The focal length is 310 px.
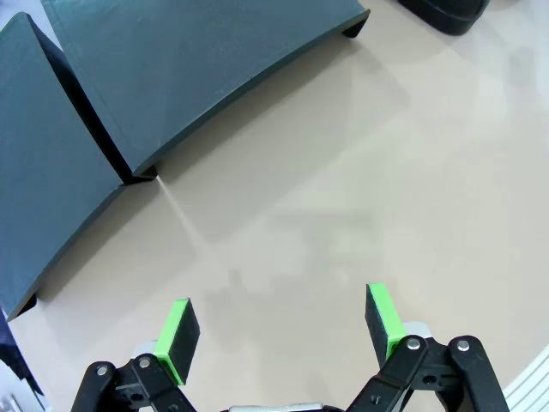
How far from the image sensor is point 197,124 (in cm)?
20.8

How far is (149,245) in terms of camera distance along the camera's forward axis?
0.878ft

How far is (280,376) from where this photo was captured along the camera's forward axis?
23.8 centimetres

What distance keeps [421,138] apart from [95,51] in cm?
28.0

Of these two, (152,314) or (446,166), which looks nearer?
(446,166)

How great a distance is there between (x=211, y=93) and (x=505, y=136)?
10.18 inches

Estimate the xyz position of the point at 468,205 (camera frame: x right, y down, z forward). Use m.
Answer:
(0.163, -0.005, 0.229)

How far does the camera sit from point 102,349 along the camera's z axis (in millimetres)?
266

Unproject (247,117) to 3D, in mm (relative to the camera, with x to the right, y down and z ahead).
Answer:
(-25, -83, 265)

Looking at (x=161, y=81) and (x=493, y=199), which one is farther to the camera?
(x=493, y=199)

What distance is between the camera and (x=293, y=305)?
0.243 m

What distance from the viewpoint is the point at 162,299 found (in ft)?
0.854

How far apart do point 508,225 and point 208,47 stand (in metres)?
0.285

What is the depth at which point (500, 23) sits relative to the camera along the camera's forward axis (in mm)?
236

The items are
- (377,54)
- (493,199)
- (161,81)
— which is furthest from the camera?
(377,54)

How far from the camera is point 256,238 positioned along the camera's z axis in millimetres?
253

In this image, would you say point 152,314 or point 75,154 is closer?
point 75,154

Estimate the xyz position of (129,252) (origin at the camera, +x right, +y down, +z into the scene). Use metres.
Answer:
(-0.138, 0.039, 0.270)

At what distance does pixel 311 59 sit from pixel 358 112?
0.067m

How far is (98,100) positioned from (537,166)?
0.388 metres

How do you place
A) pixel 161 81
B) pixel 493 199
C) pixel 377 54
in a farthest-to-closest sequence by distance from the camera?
pixel 377 54 → pixel 493 199 → pixel 161 81

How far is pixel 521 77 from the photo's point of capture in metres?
0.228

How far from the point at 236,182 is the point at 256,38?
11.9 cm
